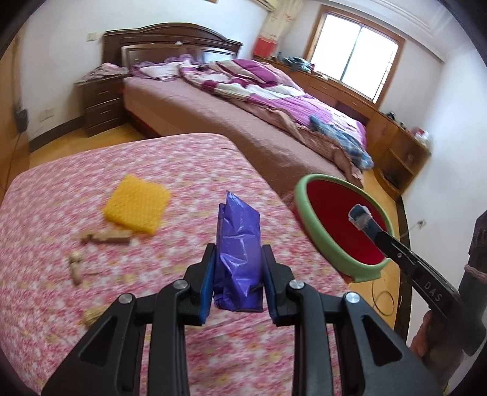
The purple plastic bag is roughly 2.6 centimetres across.
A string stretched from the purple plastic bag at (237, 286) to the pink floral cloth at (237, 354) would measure 12.1 centimetres.
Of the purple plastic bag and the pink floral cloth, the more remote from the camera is the pink floral cloth.
